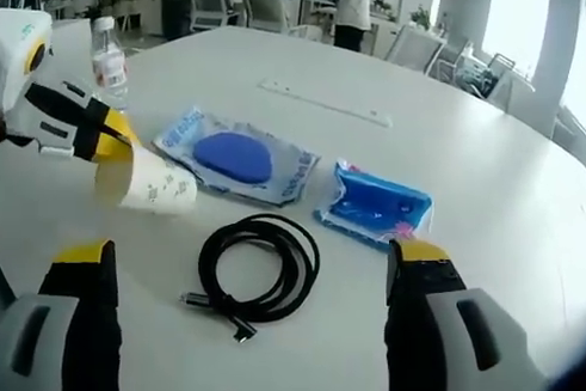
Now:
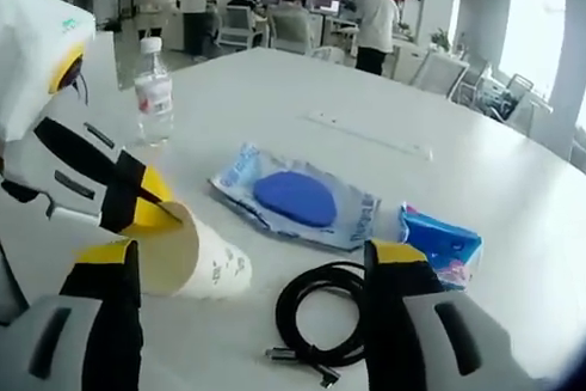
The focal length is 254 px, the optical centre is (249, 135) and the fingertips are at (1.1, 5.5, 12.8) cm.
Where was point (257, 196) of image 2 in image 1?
[195, 155]
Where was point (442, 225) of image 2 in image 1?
[387, 184]
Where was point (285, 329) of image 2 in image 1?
[205, 276]
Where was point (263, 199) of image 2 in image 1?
[201, 157]
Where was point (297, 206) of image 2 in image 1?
[233, 163]
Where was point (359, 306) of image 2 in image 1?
[284, 261]
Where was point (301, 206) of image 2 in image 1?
[237, 163]
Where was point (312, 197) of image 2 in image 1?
[249, 156]
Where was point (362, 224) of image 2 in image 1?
[294, 180]
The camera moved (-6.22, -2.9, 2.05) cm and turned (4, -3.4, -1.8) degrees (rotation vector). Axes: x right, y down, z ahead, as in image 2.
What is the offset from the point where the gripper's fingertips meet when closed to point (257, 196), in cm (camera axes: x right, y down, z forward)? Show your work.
In image 1: (195, 155)
Lens distortion: small
Corrected for the turn = (195, 155) rotated by (-4, 3.4, 1.8) degrees = (209, 171)
Disparity in x = 209 - 257 = -48 px
Pixels from centre = 209 - 249 = -40 px
Depth = (focal length * move right - pixels from centre * move ahead) / disparity = (254 * (-6.22) - (-40) * 2.05) / (-48) = (-1579.88 - (-82)) / (-48) = -1497.88 / (-48) = 31.2 cm
Right of the camera: about 1.0 cm
Down from the camera: about 7.7 cm
From the fingertips = (right, down, depth) - fingertips = (1.0, 7.7, 31.2) - (1.1, 5.5, 12.8) = (-0.1, 2.2, 18.4) cm
If I closed now, would that point be between the fingertips? no
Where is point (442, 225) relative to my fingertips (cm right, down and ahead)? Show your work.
In image 1: (387, 184)
Lens distortion: too large to triangulate
Depth: about 22.4 cm
Right of the camera: about 23.0 cm
Down from the camera: about 10.7 cm
From the fingertips = (right, down, depth) - fingertips = (23.0, 10.7, 22.4) - (1.1, 5.5, 12.8) = (21.9, 5.2, 9.6) cm
If I closed now, would that point be between the fingertips? no
